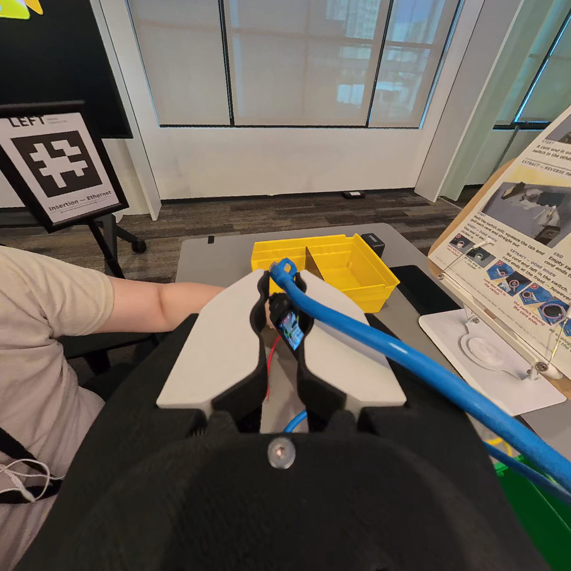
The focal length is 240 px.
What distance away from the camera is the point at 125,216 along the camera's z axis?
2.532m

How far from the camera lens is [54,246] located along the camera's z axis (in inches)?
81.00

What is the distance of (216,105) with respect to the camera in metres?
2.362

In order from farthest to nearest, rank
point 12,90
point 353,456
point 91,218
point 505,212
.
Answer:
point 12,90, point 91,218, point 505,212, point 353,456

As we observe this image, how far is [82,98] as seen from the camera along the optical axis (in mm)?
1033

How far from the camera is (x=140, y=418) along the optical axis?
6.0 centimetres

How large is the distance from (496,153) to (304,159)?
2.752m

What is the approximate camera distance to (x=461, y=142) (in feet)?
8.814

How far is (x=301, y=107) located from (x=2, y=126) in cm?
261.7

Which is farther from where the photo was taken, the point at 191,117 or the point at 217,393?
the point at 191,117

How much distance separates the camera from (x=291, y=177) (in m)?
2.899

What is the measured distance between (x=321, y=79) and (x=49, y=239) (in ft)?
9.853

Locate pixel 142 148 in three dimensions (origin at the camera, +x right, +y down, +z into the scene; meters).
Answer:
(-1.386, -1.328, 2.318)

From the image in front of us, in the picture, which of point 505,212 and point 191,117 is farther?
point 191,117

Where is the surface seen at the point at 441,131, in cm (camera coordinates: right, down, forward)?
(187.8, -184.6, 287.9)

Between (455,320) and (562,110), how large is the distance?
192.41 inches

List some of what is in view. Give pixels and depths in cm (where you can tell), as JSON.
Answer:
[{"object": "instruction board", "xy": [525, 262], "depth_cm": 35.9}, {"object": "small black box", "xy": [372, 241]}, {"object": "blue cord", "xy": [401, 355]}, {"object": "green bin", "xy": [544, 525], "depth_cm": 26.5}, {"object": "yellow bin", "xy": [364, 278], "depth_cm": 62.1}]

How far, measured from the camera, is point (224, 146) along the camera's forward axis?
8.349 feet
